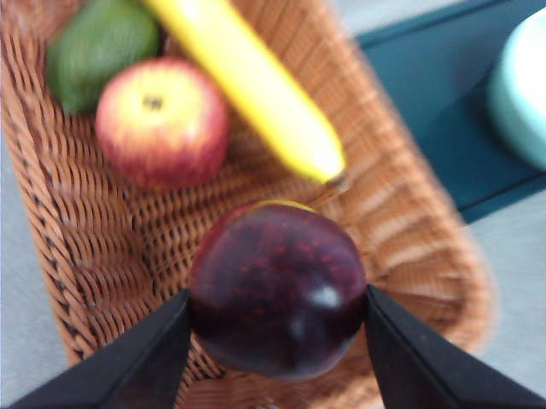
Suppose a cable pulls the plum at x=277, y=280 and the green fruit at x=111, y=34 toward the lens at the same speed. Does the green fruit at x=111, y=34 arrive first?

no

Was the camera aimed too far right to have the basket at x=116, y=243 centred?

yes

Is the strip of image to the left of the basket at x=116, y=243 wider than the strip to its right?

no

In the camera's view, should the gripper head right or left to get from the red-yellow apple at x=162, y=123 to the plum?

right

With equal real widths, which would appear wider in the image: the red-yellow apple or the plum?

the plum

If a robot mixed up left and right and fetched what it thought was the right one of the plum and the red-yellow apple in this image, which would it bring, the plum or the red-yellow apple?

the red-yellow apple

